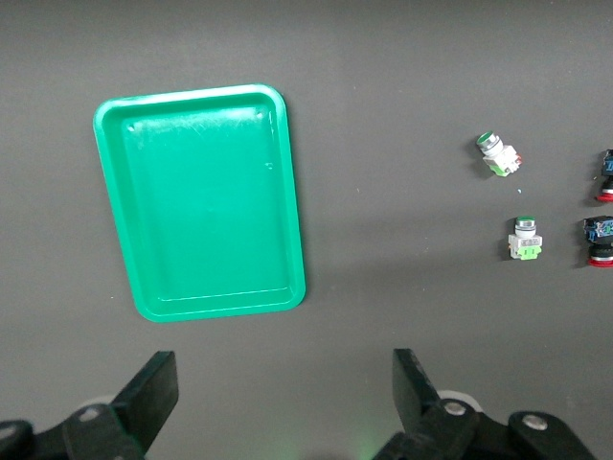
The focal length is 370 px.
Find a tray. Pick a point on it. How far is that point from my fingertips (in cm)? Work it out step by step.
Where the fingertips would meet: at (286, 374), depth ≈ 16.4 cm
Tray: at (200, 201), depth ≈ 55.9 cm
Ahead = object depth - fingertip depth = 55.9 - 16.4 = 39.5 cm
Right of the fingertips ≈ -15.4 cm
Down from the fingertips ≈ -11.1 cm
Distance = sqrt(ahead^2 + right^2 + down^2) = sqrt(39.5^2 + (-15.4)^2 + (-11.1)^2) = 43.8 cm
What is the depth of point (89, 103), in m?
0.521
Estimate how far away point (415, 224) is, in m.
0.576
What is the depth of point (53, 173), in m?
0.544
